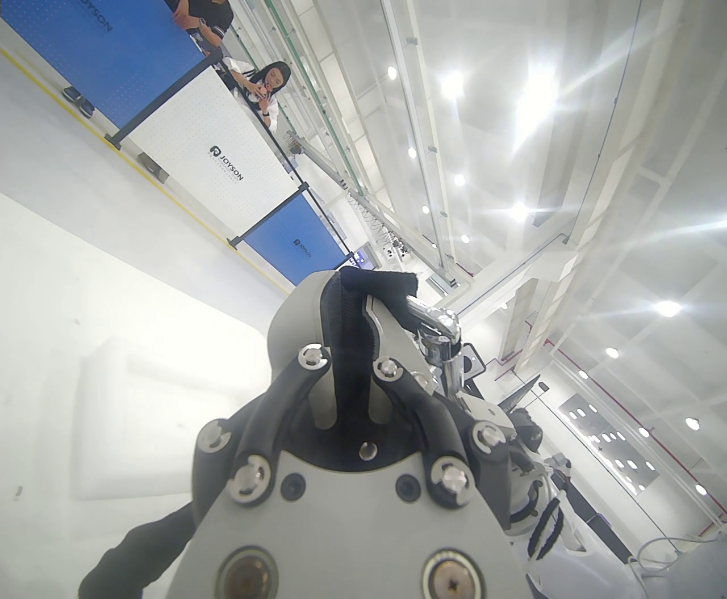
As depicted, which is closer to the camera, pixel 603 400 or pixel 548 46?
pixel 548 46

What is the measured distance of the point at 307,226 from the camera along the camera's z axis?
3260mm

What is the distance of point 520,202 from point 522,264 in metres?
0.93

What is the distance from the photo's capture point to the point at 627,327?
13.755 feet

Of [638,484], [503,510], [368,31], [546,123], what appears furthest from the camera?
[638,484]

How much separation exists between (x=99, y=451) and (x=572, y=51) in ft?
13.55

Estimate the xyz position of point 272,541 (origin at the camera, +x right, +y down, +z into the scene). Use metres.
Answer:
(-0.016, 0.049, 0.053)

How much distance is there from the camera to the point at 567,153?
3160 millimetres

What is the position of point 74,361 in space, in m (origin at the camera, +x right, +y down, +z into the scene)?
(-0.316, 0.070, 0.288)

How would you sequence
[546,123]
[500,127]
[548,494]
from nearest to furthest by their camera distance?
1. [548,494]
2. [546,123]
3. [500,127]

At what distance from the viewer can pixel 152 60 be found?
192.8 centimetres

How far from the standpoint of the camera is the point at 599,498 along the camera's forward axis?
4.93 m

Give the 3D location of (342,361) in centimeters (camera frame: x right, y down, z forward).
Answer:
(-0.5, 2.7, 12.0)

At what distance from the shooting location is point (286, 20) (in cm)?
444.0

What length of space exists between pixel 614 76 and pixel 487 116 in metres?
1.57

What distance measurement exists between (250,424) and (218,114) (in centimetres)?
305.2

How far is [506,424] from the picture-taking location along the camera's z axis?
0.17 meters

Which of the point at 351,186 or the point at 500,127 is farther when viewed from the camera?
the point at 351,186

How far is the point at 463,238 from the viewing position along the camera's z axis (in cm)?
575.7

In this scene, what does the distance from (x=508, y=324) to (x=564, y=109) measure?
14.299 feet

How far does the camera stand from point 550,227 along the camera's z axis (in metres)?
4.01

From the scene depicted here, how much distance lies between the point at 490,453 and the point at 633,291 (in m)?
5.49

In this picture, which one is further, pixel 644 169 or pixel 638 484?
pixel 638 484
